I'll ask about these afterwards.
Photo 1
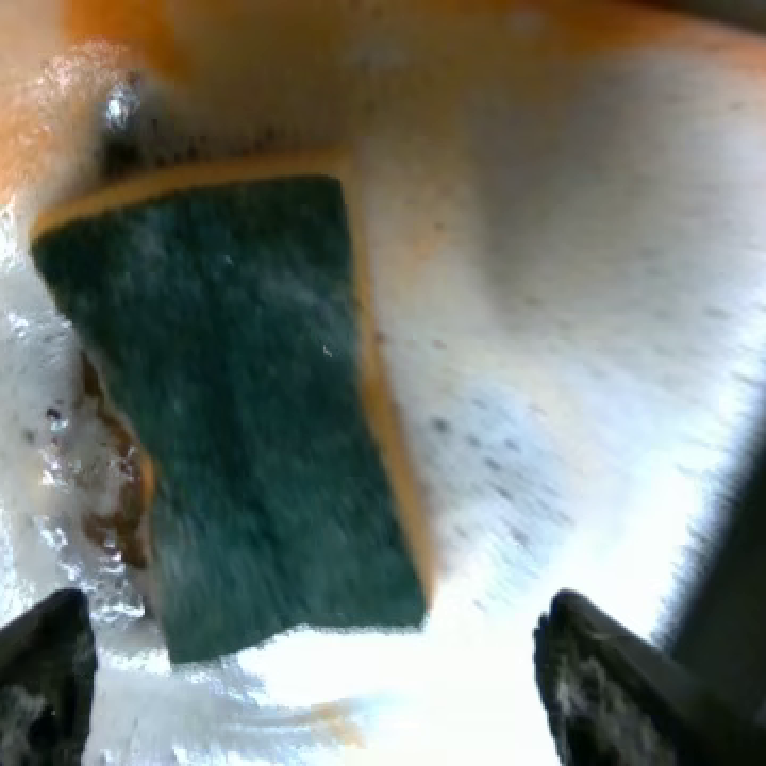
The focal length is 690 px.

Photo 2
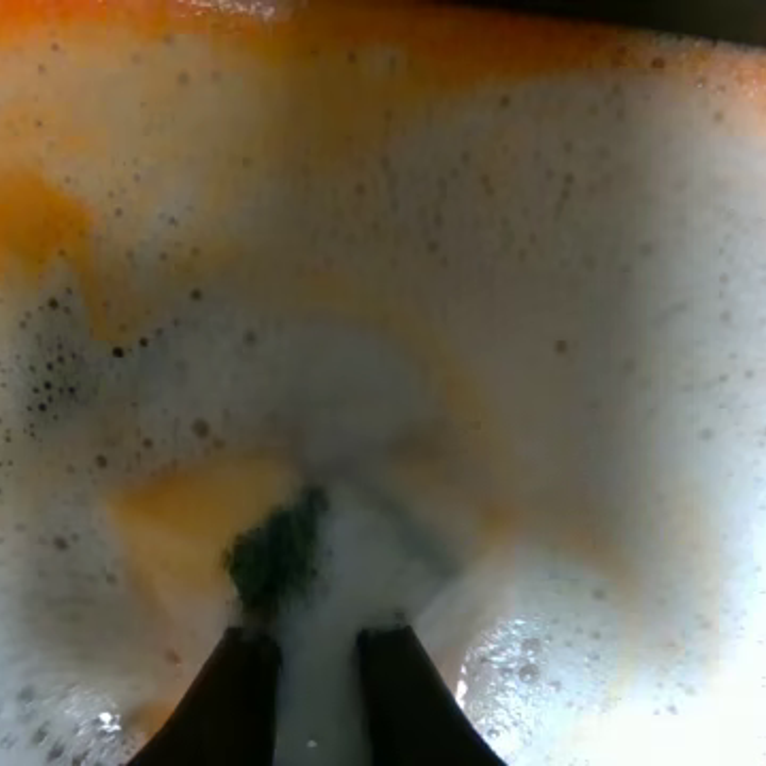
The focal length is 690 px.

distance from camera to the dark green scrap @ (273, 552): 8.7 cm
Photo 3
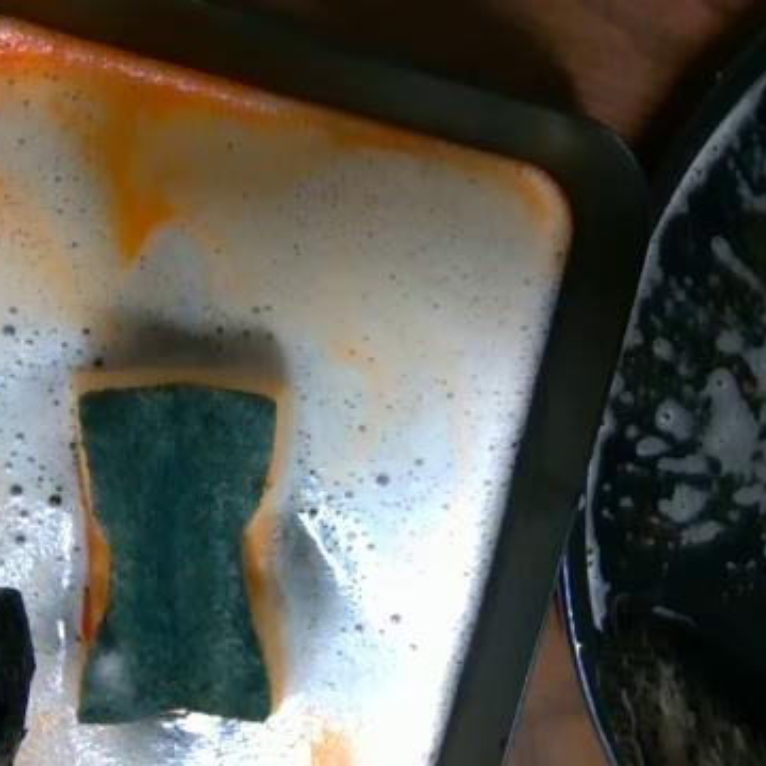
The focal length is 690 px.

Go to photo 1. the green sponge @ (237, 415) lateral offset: left: 1.2 cm
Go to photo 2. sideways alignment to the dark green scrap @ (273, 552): left: 0.4 cm
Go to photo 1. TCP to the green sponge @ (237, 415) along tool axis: 3.1 cm
